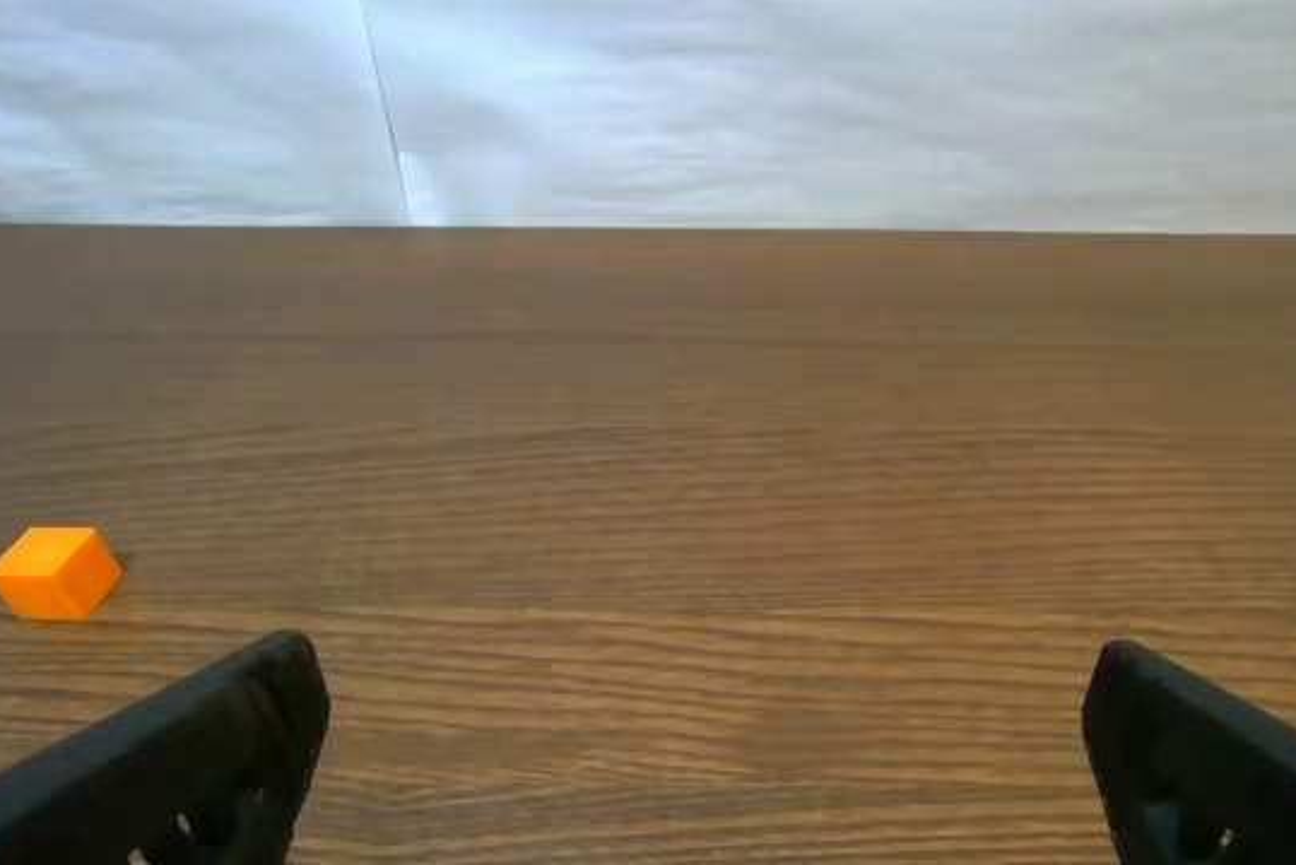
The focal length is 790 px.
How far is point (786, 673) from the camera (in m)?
0.292
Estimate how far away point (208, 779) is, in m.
0.077
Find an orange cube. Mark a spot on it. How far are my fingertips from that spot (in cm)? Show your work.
Where the fingertips would meet: pixel (704, 681), depth ≈ 9.9 cm
Orange cube: pixel (56, 574), depth ≈ 29.6 cm
Ahead = object depth - fingertip depth = 29.6 - 9.9 = 19.7 cm
Right of the fingertips ≈ -24.5 cm
Down from the fingertips ≈ 2.1 cm
Distance = √(ahead² + right² + down²) = √(19.7² + (-24.5)² + 2.1²) = 31.5 cm
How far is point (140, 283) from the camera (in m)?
0.539
